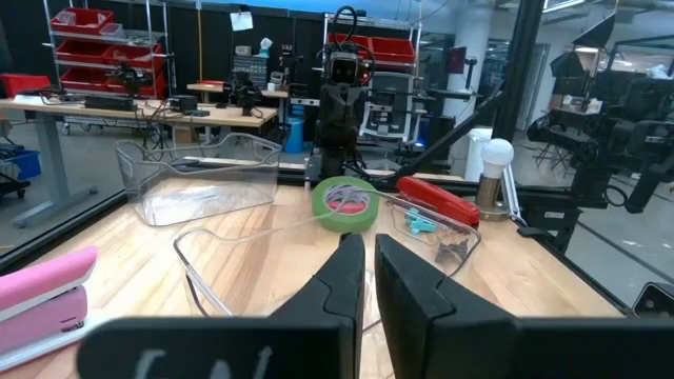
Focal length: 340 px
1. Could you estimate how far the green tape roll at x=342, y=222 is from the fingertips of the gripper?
Something like 437 millimetres.
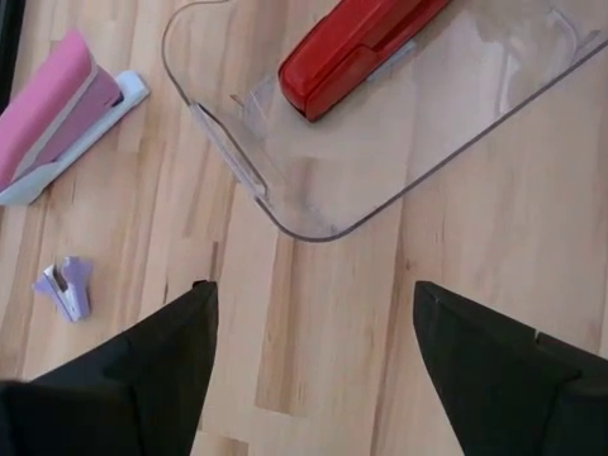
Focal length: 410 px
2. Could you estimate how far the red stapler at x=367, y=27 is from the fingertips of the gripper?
Something like 228 millimetres.
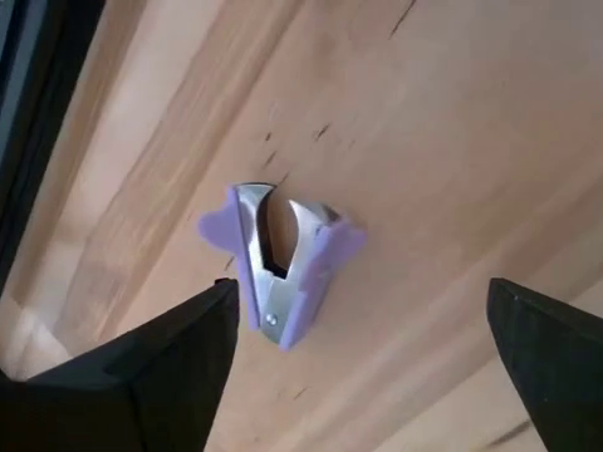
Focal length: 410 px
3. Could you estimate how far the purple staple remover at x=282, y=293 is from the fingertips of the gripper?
Something like 32 millimetres.
